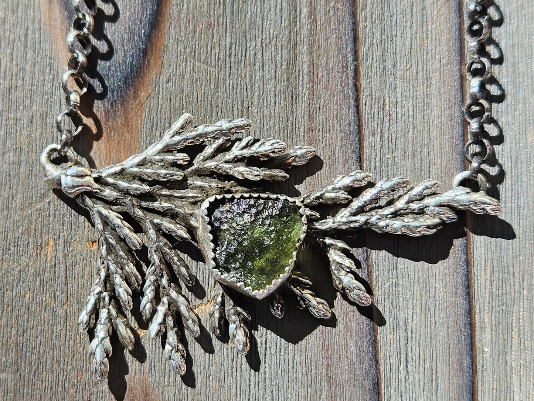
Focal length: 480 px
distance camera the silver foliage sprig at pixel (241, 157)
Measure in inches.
Maybe 3 inches.
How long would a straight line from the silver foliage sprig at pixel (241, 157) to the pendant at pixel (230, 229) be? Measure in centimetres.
Around 1 centimetre, point to point.
